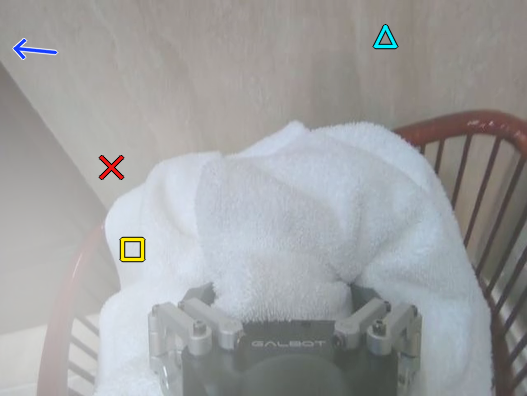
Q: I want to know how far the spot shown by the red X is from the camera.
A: roughly 31.8 cm
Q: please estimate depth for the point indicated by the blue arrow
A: roughly 24.2 cm
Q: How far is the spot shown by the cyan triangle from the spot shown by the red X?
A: roughly 32.0 cm
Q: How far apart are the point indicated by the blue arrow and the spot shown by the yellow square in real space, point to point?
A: roughly 17.2 cm
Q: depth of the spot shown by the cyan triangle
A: roughly 25.2 cm
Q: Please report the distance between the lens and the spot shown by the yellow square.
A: roughly 26.3 cm
